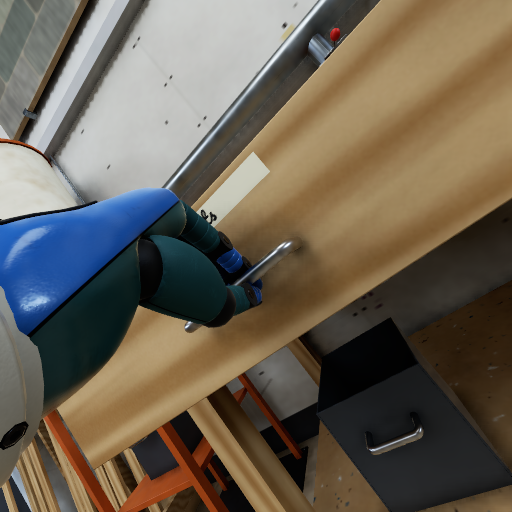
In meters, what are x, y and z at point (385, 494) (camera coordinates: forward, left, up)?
(0.479, -0.268, -0.494)

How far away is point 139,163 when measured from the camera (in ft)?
4.386

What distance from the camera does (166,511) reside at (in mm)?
1222

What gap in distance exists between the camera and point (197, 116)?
1.188 meters

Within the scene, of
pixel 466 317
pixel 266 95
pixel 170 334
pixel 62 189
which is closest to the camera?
pixel 170 334

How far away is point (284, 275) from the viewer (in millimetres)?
192

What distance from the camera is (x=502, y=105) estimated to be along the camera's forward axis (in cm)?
13.7

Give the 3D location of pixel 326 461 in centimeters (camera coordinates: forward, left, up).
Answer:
(71.3, -21.7, -63.2)

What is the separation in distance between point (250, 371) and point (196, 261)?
1.324m

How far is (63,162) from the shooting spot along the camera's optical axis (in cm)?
153.2

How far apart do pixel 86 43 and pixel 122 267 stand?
80.38 inches

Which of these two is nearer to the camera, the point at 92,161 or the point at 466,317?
the point at 466,317

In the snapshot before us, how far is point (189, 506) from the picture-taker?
130.9cm

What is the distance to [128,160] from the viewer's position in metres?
1.360

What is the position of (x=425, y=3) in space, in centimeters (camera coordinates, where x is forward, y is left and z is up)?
(14.3, -10.5, 15.6)

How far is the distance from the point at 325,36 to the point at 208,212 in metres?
1.201

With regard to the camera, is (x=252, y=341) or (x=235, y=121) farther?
(x=235, y=121)

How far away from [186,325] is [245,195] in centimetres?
11.6

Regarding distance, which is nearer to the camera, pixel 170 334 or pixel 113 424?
pixel 170 334

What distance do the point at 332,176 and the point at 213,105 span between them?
4.035ft

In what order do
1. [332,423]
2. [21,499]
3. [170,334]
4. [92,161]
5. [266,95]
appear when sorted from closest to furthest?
[170,334], [332,423], [266,95], [92,161], [21,499]

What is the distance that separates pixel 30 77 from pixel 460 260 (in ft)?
8.422

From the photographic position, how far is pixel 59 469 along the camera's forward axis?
1851mm
